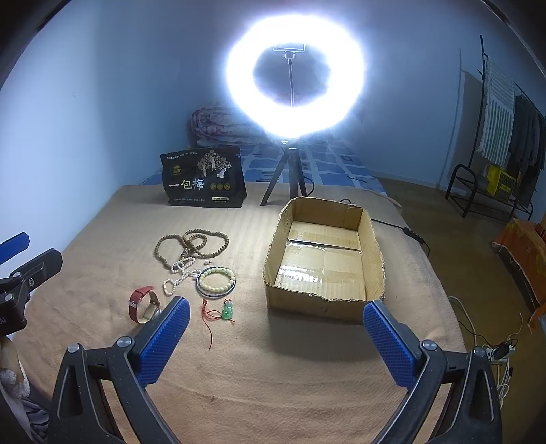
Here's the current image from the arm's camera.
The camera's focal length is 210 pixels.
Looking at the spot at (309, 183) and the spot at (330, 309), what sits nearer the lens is the spot at (330, 309).
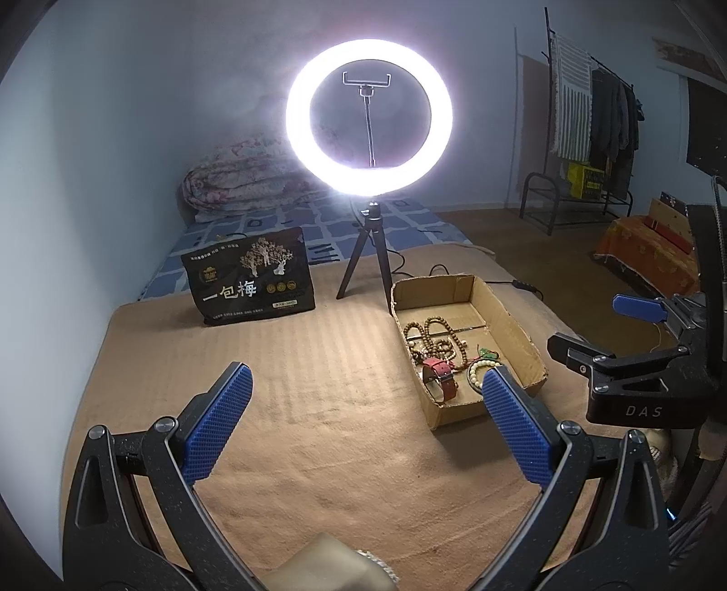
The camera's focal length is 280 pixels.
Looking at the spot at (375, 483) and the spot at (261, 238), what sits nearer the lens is the spot at (375, 483).
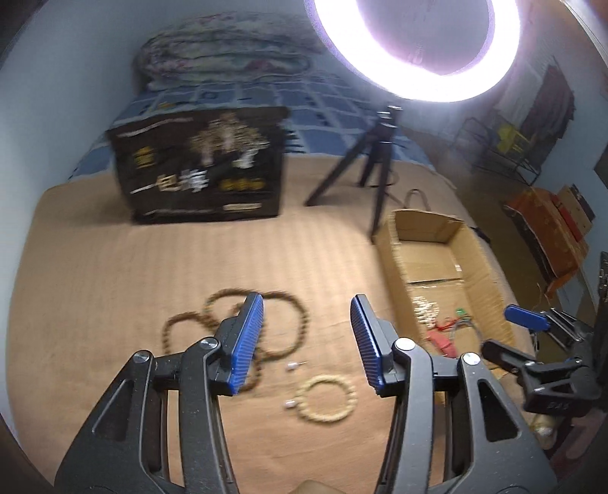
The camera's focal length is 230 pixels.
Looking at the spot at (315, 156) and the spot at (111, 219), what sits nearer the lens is the spot at (111, 219).
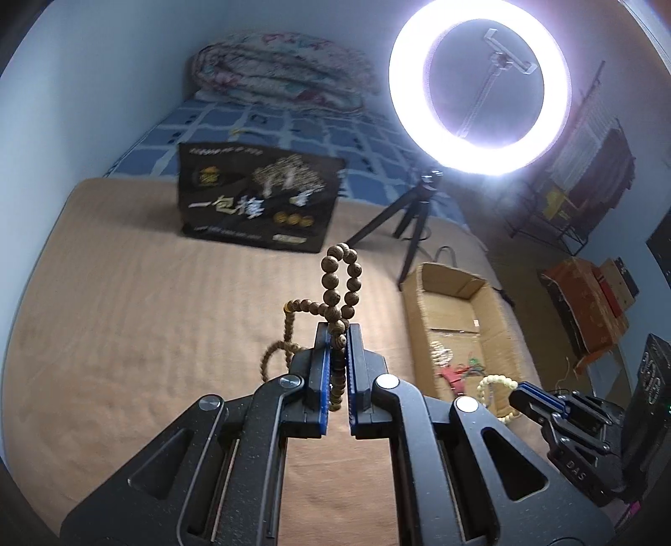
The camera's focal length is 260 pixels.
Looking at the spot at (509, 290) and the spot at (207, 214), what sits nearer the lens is the spot at (207, 214).
